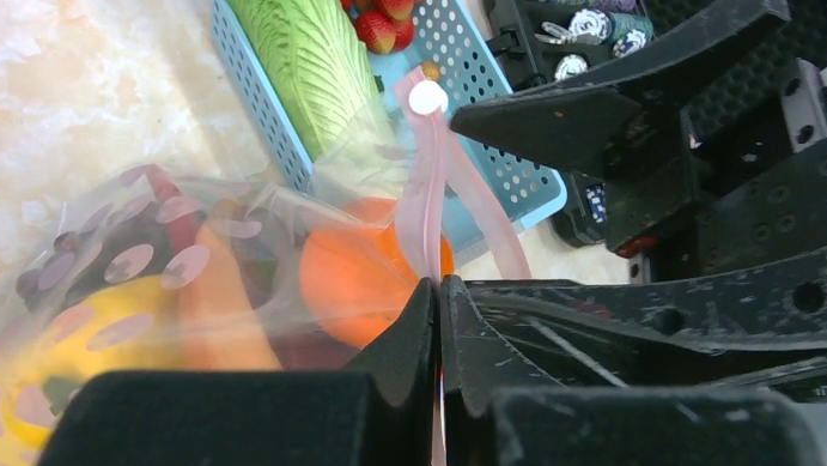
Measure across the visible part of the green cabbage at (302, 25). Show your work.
Physical size ≈ 6.8 cm
Opposite edges: (254, 47), (341, 9)
Size in the image = √((341 - 254)² + (47 - 9)²) = 95 px
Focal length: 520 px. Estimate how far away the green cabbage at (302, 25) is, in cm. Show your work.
Distance from the camera = focal length × physical size / size in the image = 520 × 6.8 / 95 = 37.2 cm
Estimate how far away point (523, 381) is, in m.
0.078
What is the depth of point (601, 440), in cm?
3.1
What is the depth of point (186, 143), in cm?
41.3
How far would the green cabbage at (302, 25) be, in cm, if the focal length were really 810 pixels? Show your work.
Distance from the camera = focal length × physical size / size in the image = 810 × 6.8 / 95 = 58.0 cm
